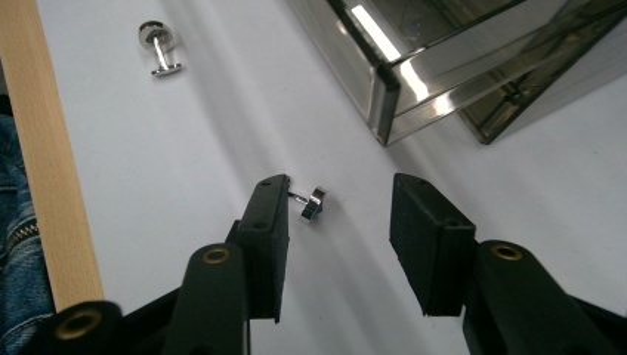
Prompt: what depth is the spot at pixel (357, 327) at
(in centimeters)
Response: I'd say 14.1 centimeters.

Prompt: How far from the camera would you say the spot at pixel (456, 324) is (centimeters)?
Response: Estimated at 13.9 centimeters.

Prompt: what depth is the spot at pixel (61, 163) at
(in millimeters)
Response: Roughly 194 millimeters from the viewpoint.

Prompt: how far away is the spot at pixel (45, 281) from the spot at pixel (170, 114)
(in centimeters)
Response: ~11.9 centimeters

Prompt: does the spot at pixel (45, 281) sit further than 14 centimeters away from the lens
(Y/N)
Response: Y

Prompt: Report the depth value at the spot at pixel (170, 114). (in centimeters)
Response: About 17.8 centimeters from the camera.

